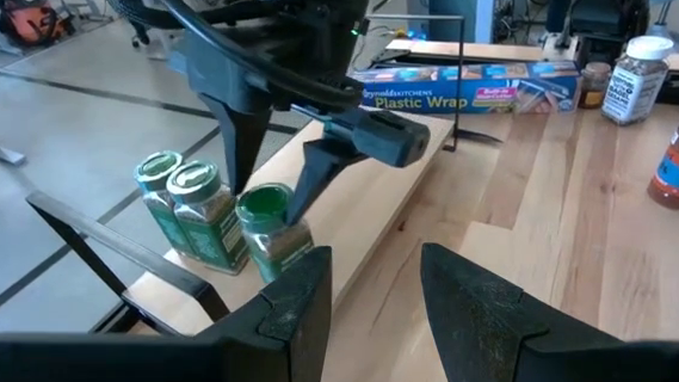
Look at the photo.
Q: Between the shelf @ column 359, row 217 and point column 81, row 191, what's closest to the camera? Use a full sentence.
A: When the shelf @ column 359, row 217 and point column 81, row 191 are compared by distance to the camera, the closer is the shelf @ column 359, row 217.
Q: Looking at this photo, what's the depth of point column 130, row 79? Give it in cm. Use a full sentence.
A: The z-distance from the camera to point column 130, row 79 is 338.7 centimeters.
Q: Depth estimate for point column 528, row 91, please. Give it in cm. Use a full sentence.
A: The depth at point column 528, row 91 is 57.1 centimeters.
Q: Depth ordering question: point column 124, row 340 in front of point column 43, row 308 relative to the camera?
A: Yes
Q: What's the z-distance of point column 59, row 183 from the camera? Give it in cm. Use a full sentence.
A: Seen from the camera, point column 59, row 183 lies at a depth of 225.5 centimeters.
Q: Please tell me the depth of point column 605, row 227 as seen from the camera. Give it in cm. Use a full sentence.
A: The camera sees point column 605, row 227 at a depth of 40.8 centimeters.
